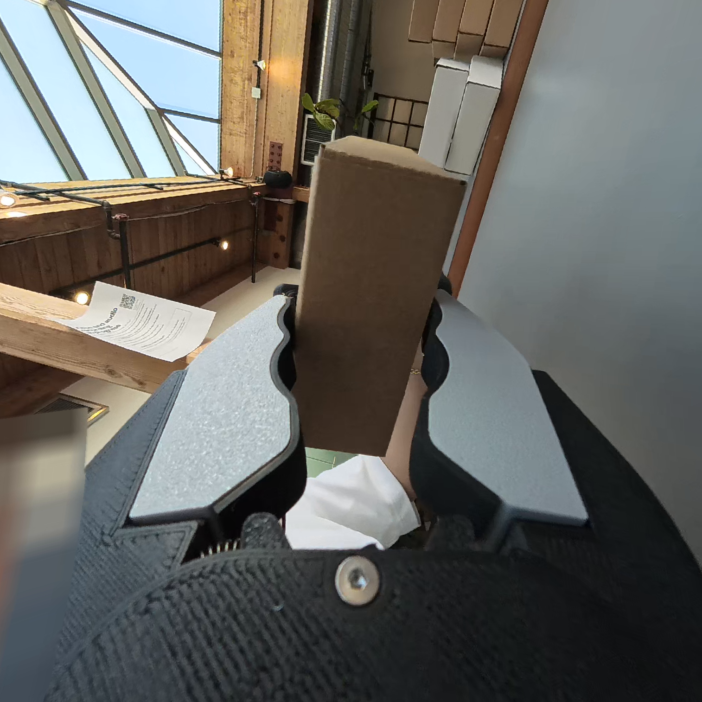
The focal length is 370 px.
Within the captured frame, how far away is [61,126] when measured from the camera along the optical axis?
3541 mm

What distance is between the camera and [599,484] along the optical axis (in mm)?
67

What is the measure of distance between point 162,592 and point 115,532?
0.054 ft

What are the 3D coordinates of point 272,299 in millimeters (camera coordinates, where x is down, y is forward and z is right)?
(-18, 120, -25)

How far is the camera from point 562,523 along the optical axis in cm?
6.3

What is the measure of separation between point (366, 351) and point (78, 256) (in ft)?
12.233

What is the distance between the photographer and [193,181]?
4.497 metres

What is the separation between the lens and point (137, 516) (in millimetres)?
65

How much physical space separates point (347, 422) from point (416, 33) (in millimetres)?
750

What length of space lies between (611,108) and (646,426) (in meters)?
0.211

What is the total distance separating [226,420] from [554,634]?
63mm

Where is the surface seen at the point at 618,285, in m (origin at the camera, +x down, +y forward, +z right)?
(-0.034, 0.180, 0.133)

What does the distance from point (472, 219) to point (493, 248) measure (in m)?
0.195

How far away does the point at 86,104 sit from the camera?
150.42 inches

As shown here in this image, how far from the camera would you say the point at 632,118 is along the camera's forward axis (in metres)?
0.198

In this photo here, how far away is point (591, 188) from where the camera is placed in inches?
9.11

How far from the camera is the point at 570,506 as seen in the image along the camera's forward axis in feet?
0.211

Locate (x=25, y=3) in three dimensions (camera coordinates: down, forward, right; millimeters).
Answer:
(-3271, 3272, -3042)
